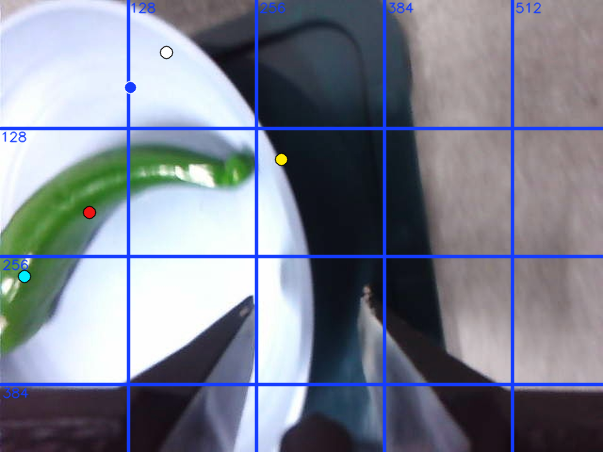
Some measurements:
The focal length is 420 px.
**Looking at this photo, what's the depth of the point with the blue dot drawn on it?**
about 157 mm

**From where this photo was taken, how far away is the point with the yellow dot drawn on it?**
about 149 mm

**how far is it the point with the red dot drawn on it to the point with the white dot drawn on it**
about 67 mm

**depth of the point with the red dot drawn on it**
about 162 mm

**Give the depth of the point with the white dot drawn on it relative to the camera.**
about 139 mm

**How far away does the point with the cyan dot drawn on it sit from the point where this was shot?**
about 168 mm

